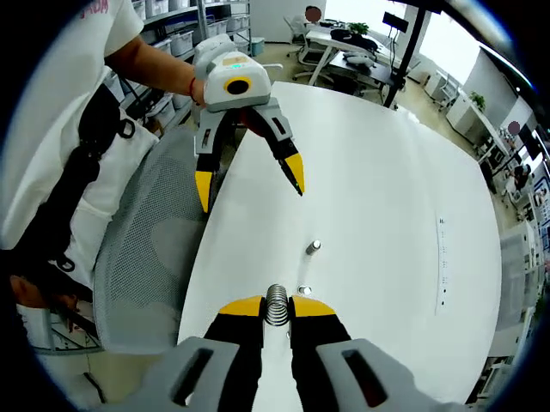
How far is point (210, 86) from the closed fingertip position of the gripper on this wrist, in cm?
20.6

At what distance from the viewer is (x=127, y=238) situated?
23.3cm

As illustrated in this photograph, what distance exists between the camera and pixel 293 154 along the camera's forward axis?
20.5 centimetres

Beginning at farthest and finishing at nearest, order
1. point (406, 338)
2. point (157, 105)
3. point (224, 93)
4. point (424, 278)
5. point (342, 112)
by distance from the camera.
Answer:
point (157, 105) → point (342, 112) → point (424, 278) → point (406, 338) → point (224, 93)

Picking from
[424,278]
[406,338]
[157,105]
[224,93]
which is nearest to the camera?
[224,93]

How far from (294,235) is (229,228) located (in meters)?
0.13

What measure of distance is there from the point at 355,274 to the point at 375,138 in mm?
408

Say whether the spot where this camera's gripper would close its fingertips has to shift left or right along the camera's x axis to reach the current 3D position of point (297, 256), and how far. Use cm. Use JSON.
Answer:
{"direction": "right", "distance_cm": 3.2}

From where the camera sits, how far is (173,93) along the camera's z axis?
1.23 meters

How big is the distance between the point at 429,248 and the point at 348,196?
10.26 inches

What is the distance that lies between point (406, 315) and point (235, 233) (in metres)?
0.41

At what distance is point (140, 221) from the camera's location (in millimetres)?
258

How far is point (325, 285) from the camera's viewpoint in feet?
1.01

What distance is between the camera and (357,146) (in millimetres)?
448

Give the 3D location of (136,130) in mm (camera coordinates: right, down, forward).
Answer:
(-235, -138, 208)

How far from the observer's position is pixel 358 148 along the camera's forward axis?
445 mm

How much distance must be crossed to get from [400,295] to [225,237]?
389 mm

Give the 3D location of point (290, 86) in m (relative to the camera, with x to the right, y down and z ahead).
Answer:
(0.049, -0.489, 0.576)

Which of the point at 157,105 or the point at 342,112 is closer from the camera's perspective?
the point at 342,112

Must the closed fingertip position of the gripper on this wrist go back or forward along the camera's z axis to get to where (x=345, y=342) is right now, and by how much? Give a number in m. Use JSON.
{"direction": "back", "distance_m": 0.071}

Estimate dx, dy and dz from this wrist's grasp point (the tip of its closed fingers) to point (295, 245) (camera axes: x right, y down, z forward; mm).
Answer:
(28, 1, 212)

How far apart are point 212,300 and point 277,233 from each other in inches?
7.03

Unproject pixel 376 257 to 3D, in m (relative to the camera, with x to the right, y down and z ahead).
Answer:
(0.203, 0.093, 0.327)

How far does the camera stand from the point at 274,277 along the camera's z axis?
1.025 feet

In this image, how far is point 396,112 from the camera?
0.56 m

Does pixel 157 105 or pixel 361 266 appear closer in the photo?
pixel 361 266

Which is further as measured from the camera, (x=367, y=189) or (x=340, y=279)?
(x=367, y=189)
